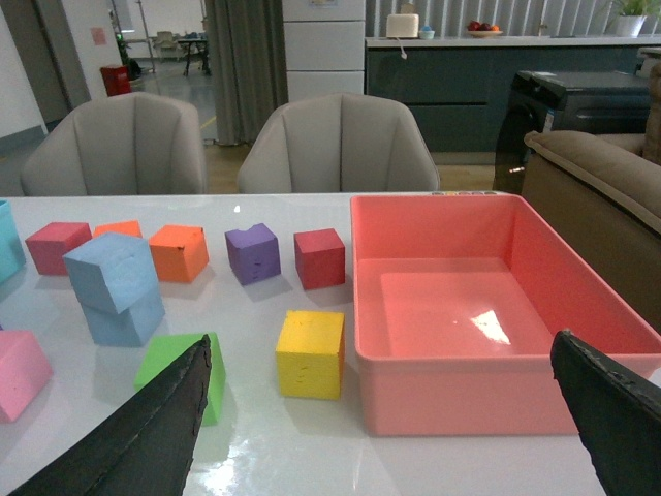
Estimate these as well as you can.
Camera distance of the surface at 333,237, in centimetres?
57.8 cm or so.
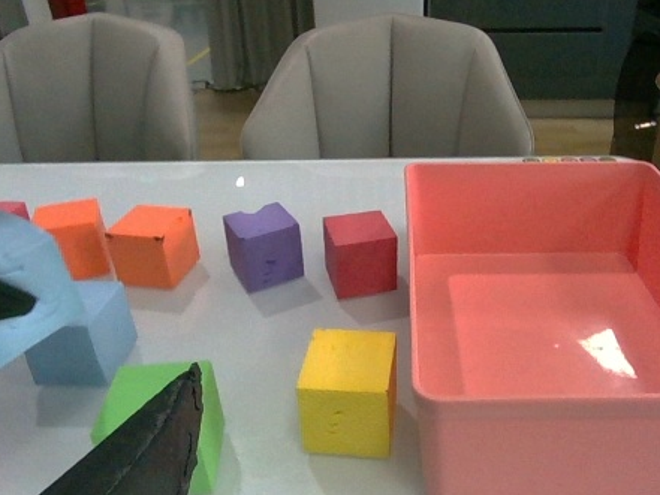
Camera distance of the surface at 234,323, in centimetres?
55.5 cm or so.
